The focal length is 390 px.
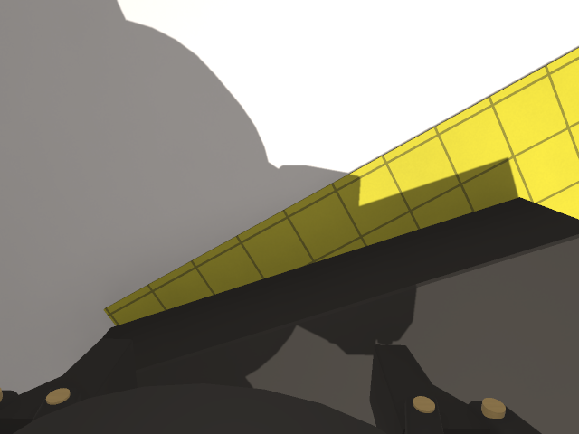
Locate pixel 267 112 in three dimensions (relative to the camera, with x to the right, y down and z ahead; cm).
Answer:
(-0.9, -4.1, 15.4)

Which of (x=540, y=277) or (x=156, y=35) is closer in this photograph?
(x=540, y=277)

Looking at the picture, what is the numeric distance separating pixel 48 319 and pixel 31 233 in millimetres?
41

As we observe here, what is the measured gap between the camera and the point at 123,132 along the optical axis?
15.6 centimetres

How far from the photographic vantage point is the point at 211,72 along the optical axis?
15.0cm

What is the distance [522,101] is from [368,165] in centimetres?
6.4

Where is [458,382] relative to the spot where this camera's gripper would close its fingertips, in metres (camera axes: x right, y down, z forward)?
(0.068, 0.012, 0.020)

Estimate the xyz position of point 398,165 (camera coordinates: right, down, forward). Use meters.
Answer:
(0.044, -0.021, 0.159)

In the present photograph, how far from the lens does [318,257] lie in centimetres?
16.9

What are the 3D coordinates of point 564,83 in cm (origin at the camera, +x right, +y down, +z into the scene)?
(10.6, -5.2, 15.1)

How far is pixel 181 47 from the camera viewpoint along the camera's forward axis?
5.83 inches

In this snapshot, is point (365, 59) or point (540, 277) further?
point (365, 59)

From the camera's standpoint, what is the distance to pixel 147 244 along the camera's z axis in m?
0.17

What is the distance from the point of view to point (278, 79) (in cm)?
15.1

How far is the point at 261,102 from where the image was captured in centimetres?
15.3

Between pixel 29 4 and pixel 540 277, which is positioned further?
pixel 29 4

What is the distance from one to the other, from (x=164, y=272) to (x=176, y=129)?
0.205ft

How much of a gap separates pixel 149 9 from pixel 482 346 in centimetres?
16.8

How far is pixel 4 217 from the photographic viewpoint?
166mm

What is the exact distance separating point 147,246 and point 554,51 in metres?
0.18

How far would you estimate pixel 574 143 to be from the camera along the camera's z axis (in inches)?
6.17

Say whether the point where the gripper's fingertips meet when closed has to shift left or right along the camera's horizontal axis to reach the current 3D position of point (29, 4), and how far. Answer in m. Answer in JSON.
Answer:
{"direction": "left", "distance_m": 0.086}

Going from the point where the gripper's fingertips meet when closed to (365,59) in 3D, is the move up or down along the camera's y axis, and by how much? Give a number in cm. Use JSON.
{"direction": "up", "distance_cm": 10.5}

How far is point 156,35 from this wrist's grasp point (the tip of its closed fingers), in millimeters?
125

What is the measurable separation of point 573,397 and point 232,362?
118mm
